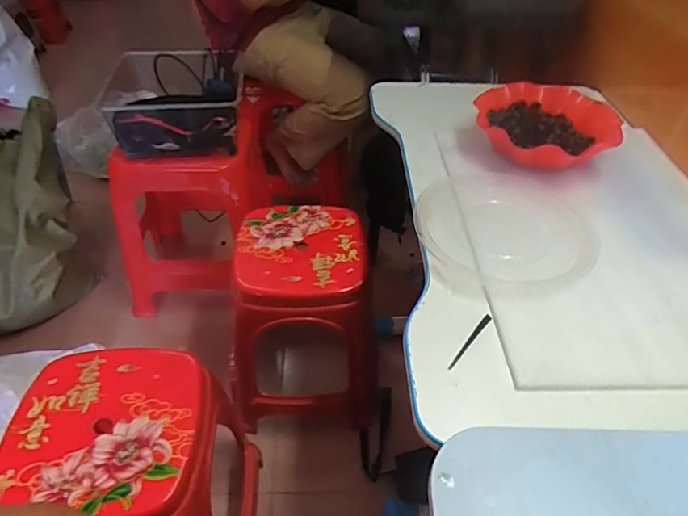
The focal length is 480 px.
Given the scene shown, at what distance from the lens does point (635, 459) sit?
0.379 meters

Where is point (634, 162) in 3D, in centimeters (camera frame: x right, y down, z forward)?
(45.1, -14.8, 75.0)

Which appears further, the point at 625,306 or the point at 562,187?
the point at 562,187

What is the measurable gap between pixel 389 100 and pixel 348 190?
644 millimetres

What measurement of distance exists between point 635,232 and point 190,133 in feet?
3.000

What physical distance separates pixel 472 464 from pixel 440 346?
0.558ft

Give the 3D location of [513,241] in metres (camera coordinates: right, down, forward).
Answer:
(0.224, -0.023, 0.641)

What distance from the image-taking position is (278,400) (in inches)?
41.84

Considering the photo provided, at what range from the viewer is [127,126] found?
1.126 metres

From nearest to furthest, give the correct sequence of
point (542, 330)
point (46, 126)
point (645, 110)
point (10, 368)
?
1. point (542, 330)
2. point (645, 110)
3. point (10, 368)
4. point (46, 126)

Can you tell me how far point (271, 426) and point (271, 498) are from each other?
15.0 cm

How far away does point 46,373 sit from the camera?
750 millimetres

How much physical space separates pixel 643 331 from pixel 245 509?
0.753 meters

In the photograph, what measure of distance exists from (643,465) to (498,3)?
37.74 inches

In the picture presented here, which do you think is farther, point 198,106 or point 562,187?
point 198,106

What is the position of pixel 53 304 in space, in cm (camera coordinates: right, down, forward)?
(-81.0, 13.1, 135.0)

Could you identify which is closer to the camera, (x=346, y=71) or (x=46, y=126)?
(x=346, y=71)

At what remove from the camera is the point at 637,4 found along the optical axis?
880mm

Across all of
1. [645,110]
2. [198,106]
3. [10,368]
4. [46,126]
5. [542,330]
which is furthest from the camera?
[46,126]

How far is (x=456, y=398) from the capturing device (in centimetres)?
48.7

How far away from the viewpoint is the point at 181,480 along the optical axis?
2.113 feet

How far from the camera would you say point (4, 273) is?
1302 millimetres

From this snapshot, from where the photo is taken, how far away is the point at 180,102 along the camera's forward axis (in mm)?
1067
